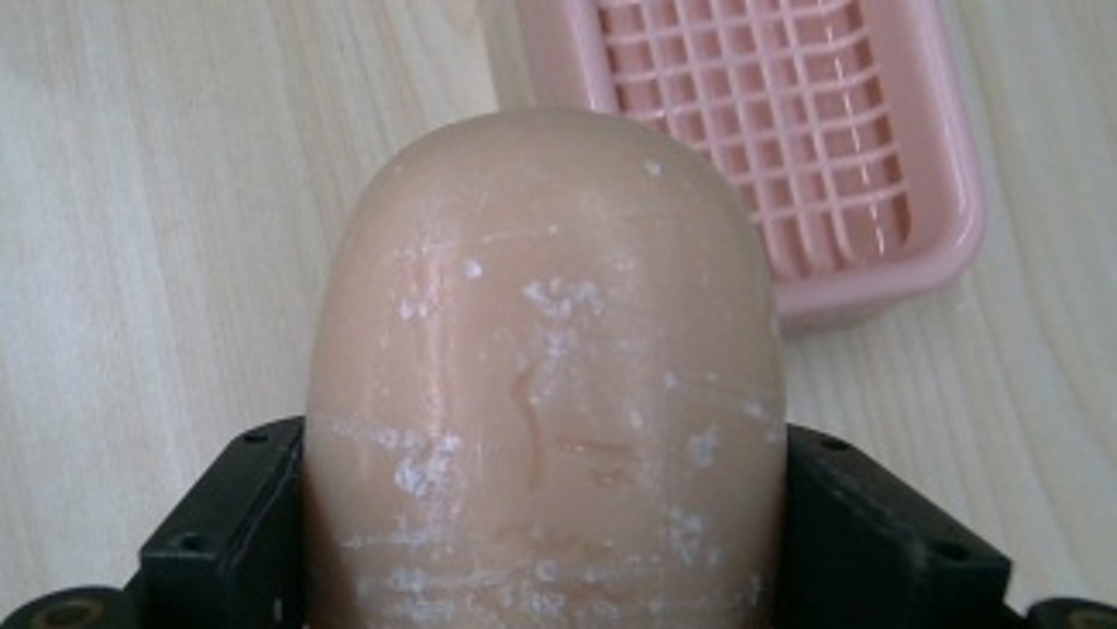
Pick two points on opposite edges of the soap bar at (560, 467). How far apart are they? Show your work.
Physical size ≈ 5.2 cm
Opposite edges: (307, 467), (781, 467)
Apparent size = 781 - 307 = 474 px
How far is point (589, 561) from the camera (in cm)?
7.3
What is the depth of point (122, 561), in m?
0.177
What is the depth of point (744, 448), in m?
0.078
